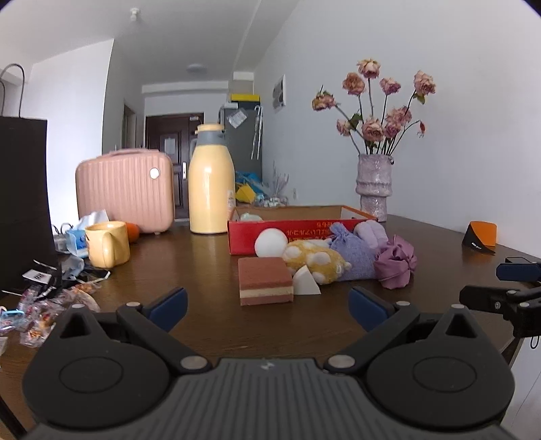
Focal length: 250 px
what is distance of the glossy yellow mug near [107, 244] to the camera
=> Around 394 millimeters
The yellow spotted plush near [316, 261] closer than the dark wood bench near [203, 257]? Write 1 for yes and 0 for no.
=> 1
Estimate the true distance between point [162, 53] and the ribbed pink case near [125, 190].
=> Around 3330 millimeters
